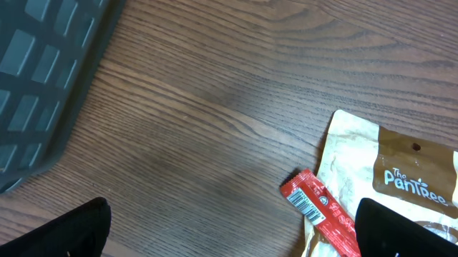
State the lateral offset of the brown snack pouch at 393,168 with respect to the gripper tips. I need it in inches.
Right 5.6 in
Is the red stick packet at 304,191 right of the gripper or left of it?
Right
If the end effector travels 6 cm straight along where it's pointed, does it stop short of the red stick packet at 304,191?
Yes
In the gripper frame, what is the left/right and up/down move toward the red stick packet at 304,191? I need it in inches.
Right 2.6 in; down 2.7 in
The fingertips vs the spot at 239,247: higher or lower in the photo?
Higher
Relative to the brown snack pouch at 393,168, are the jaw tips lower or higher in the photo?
Lower
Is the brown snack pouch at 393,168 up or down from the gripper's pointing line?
Down
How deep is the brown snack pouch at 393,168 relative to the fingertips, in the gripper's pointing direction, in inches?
Roughly 3.7 in
